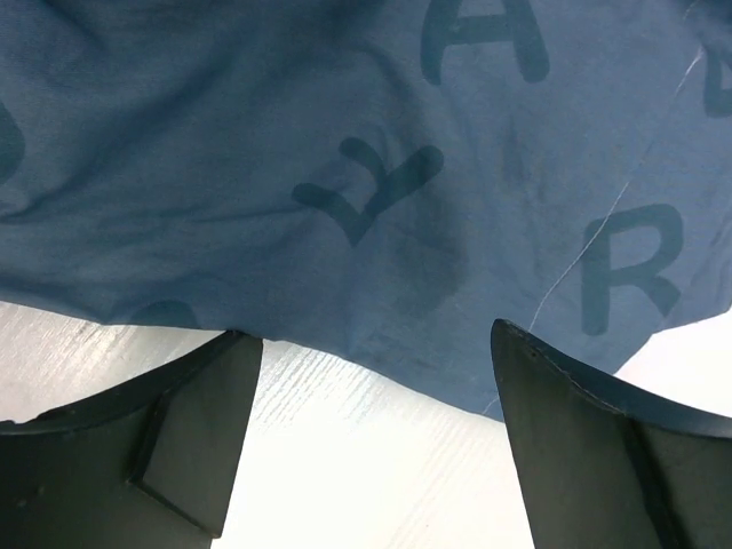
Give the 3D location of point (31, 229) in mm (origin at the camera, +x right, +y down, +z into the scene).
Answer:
(-98, -13, 127)

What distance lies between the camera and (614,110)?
0.184 meters

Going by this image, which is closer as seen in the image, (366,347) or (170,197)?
(170,197)

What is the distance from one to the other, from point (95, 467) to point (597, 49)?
8.25 inches

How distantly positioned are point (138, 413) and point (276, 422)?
0.103 meters

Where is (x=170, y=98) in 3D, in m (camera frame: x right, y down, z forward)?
(-0.058, -0.051, 0.128)

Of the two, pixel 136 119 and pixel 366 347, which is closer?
pixel 136 119

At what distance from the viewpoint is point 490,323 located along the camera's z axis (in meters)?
0.191

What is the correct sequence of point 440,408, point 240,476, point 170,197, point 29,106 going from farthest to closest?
point 440,408 > point 240,476 > point 170,197 > point 29,106

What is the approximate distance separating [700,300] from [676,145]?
0.286 feet

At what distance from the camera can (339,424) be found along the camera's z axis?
0.181 m

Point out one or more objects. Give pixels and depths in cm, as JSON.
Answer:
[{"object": "mat", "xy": [378, 149], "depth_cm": 16.2}]

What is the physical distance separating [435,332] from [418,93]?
0.093 meters

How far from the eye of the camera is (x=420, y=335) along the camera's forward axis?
0.599ft

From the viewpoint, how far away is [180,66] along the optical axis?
12.7cm

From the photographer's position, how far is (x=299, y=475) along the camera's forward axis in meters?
0.180

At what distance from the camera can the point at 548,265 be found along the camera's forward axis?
194 millimetres

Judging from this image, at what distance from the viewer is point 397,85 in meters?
0.158
